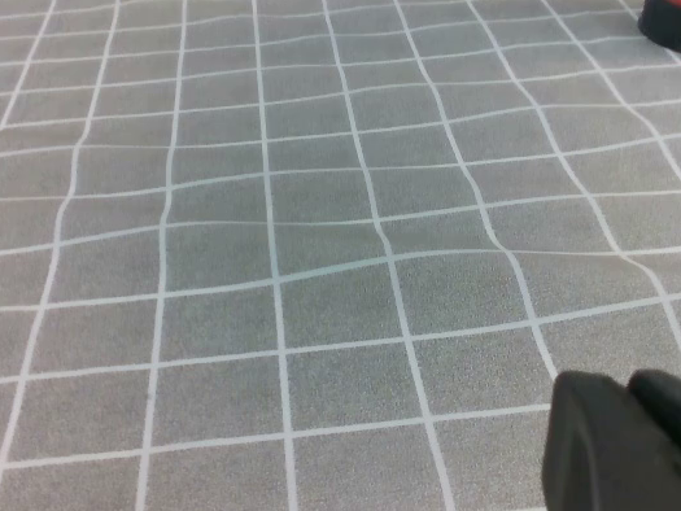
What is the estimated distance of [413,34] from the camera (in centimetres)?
49.9

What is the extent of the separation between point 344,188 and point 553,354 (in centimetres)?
13.3

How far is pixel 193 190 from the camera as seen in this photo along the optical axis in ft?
1.25

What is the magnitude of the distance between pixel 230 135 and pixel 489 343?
194 mm

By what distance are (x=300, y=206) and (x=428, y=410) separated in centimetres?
13.0

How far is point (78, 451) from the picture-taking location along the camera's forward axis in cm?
26.8

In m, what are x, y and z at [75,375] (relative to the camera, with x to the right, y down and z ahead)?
(-0.100, 0.045, 0.293)

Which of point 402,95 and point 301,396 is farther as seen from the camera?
point 402,95

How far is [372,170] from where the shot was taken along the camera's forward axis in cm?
38.7

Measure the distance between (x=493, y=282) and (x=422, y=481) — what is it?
99 mm

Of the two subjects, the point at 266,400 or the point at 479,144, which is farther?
the point at 479,144

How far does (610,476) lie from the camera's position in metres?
0.08

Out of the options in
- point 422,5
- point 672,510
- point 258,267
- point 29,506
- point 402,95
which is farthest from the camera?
point 422,5

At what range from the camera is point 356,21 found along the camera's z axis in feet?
1.70

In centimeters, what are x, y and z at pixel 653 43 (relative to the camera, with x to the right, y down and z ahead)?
(18.2, -12.4, 47.1)

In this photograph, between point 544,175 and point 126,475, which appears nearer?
point 126,475

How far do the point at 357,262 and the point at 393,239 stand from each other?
21 millimetres

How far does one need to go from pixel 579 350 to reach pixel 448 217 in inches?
3.59

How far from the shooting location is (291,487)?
25.4 centimetres

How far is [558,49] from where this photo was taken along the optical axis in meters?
0.47

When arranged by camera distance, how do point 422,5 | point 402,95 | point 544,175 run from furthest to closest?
point 422,5, point 402,95, point 544,175

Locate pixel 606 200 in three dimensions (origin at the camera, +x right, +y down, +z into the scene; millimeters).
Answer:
(119, -25, 360)

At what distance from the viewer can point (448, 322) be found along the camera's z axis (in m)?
0.31
